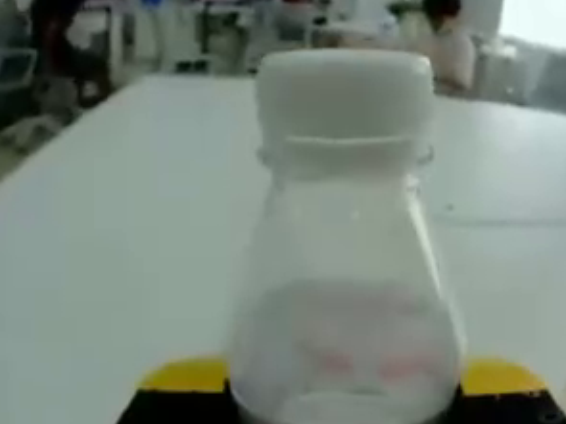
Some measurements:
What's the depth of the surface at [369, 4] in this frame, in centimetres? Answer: 492.1 centimetres.
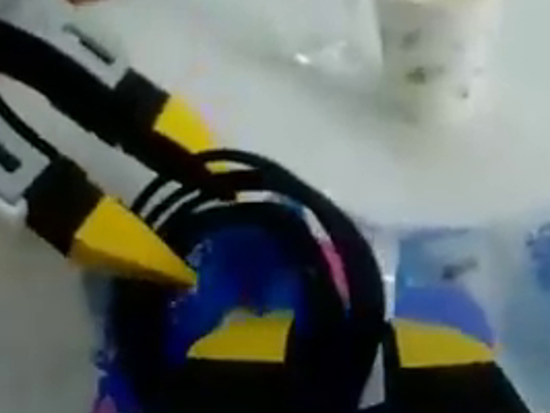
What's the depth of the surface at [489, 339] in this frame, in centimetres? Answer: 14.1 centimetres.
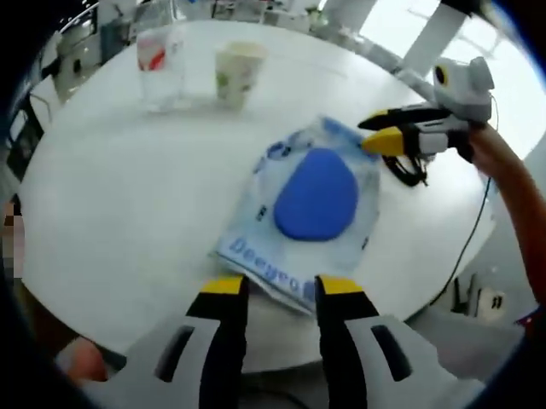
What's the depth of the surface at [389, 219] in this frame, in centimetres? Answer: 19.9 centimetres.
